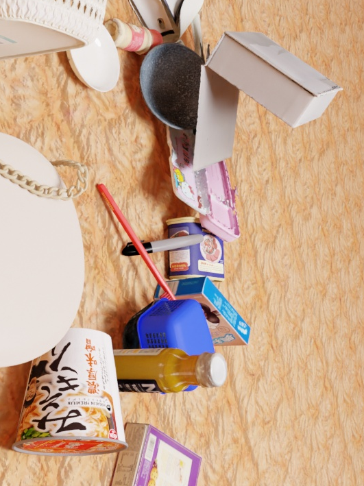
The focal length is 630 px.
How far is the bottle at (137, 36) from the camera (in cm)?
94.0
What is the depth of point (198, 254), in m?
0.974
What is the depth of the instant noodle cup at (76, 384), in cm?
70.2
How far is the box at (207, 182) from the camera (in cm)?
100.3
